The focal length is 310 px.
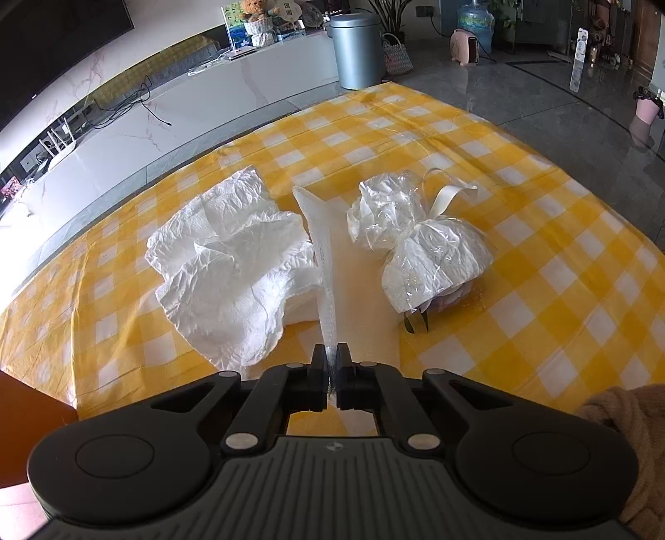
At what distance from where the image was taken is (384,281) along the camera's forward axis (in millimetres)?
179

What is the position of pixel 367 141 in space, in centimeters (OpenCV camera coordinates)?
(3.9, -15.5, 33.0)

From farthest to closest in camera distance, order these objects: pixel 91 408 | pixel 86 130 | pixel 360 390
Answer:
pixel 86 130 > pixel 91 408 > pixel 360 390

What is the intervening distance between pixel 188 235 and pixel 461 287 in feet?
0.65

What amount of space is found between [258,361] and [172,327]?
0.10 meters

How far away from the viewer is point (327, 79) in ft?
4.61

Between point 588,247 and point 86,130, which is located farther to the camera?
point 86,130

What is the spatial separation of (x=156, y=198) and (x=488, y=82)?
1723mm

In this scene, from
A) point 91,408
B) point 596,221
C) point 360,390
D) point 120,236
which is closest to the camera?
point 360,390

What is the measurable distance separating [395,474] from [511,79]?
2.04 meters

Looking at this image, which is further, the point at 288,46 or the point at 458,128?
the point at 288,46

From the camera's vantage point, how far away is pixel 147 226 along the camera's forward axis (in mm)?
310

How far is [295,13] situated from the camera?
1.17m

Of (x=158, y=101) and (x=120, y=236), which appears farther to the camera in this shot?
(x=158, y=101)

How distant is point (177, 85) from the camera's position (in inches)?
42.37

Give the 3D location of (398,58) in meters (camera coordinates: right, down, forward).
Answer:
(0.343, -1.157, 1.324)

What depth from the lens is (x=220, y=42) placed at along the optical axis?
3.965 feet

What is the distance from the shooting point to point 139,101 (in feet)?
3.54

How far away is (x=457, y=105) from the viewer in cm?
113.8

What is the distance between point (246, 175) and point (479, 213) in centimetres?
20.0

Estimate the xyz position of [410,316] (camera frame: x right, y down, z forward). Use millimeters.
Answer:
(51, 27, 203)

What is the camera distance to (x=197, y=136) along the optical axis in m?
1.30

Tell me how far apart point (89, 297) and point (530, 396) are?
1.331 feet
